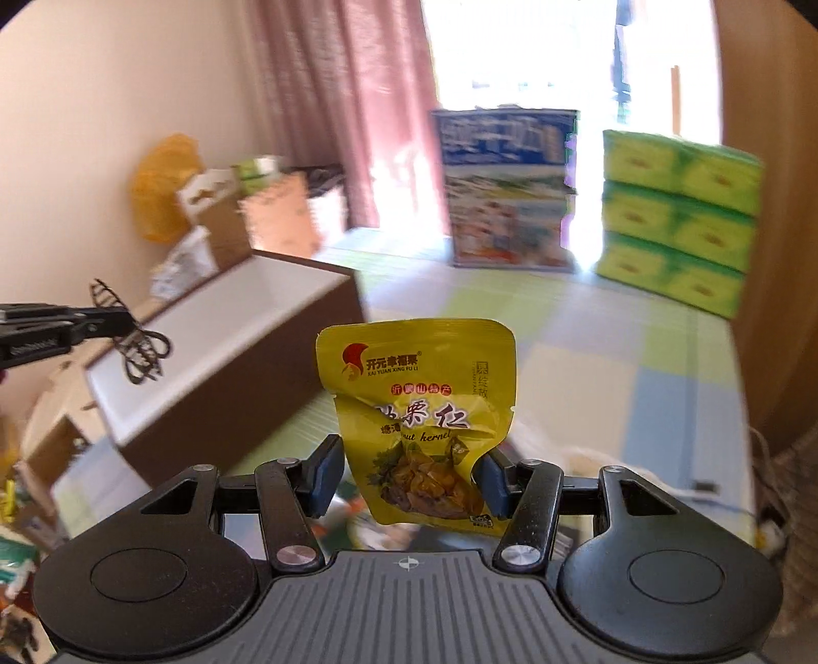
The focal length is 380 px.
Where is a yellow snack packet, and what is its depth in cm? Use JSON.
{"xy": [424, 393], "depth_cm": 11.7}
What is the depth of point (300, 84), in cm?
153.5
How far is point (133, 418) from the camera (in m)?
0.471
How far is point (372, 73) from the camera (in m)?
1.332
